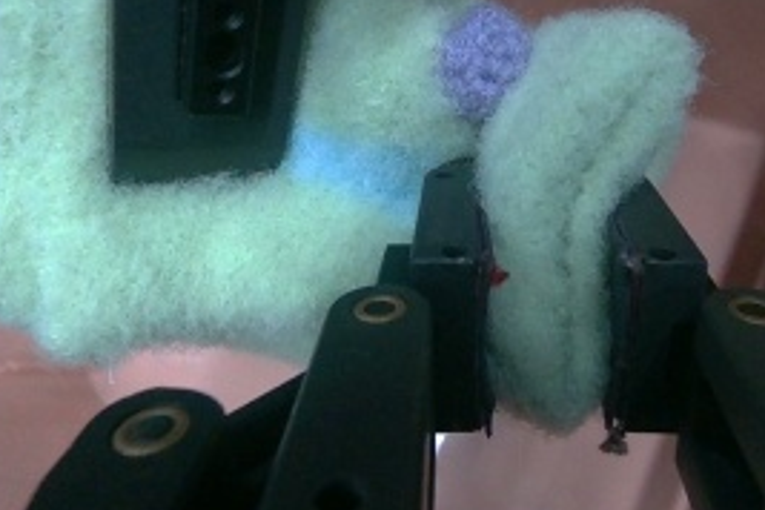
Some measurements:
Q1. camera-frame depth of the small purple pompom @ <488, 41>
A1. ~9.6 cm.

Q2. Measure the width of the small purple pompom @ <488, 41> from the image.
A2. ~1.6 cm.

